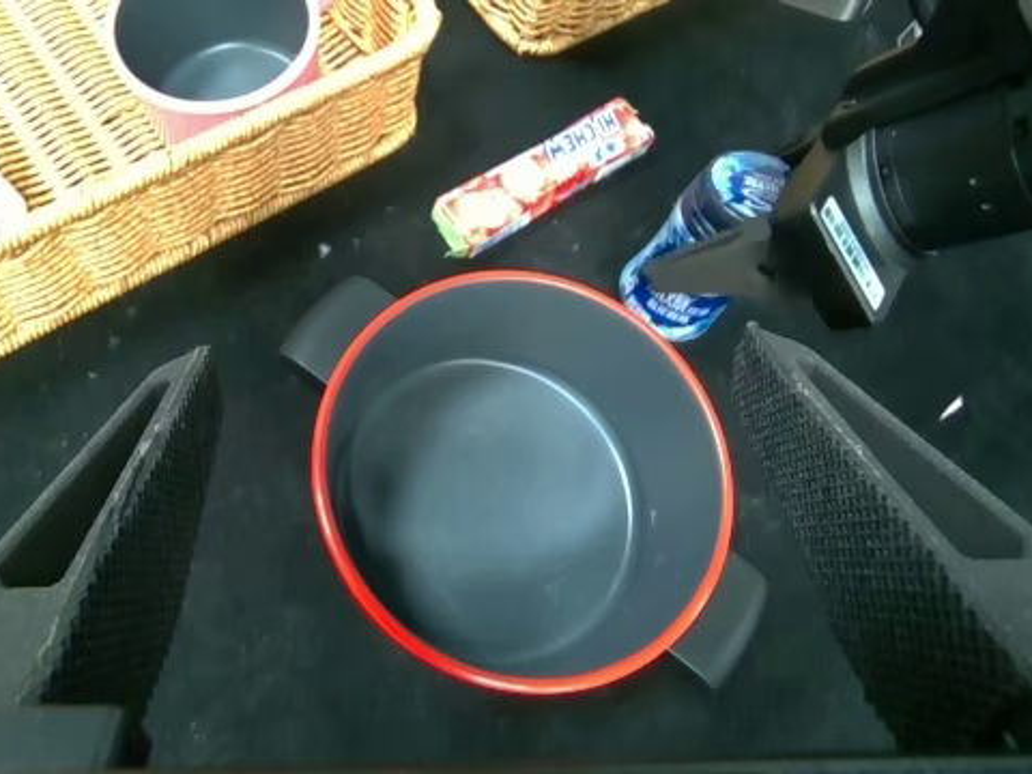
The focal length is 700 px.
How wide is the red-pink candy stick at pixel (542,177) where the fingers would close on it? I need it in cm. 3.1 cm
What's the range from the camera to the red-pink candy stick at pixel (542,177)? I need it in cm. 33.9 cm
